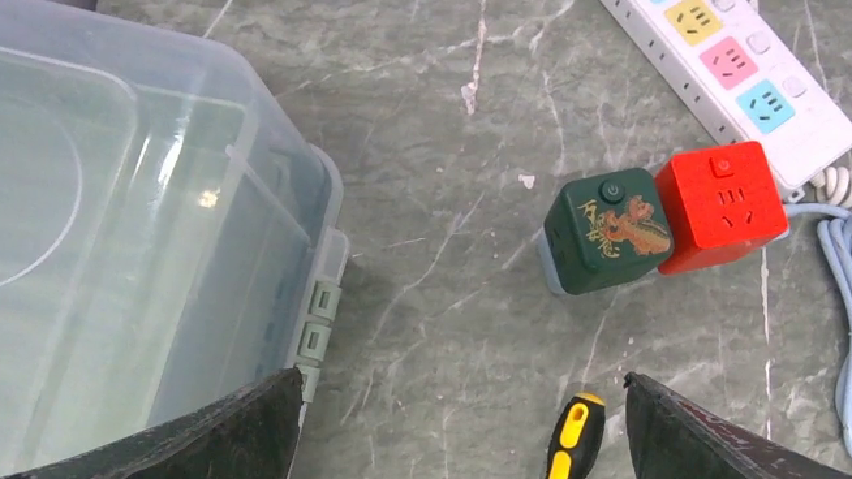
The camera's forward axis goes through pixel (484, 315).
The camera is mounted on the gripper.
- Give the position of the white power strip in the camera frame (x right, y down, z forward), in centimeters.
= (18.6, -17.1, 40.6)
